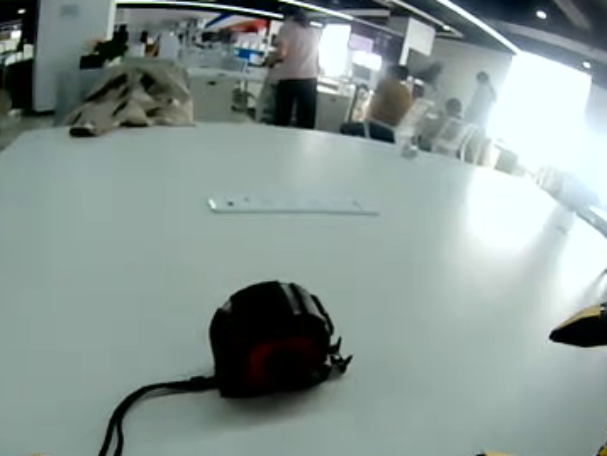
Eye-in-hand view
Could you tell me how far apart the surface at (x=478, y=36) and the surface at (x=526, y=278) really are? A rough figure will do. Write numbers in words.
Six thousand five hundred sixty-three millimetres.

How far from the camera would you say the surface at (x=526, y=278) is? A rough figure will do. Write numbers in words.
Five hundred seventy millimetres.

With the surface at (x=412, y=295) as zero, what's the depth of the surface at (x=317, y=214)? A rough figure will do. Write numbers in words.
One hundred forty-eight millimetres.

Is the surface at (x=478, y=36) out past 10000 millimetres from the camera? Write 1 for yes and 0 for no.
0

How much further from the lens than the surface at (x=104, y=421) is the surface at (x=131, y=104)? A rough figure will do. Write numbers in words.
Six hundred eighty-four millimetres.

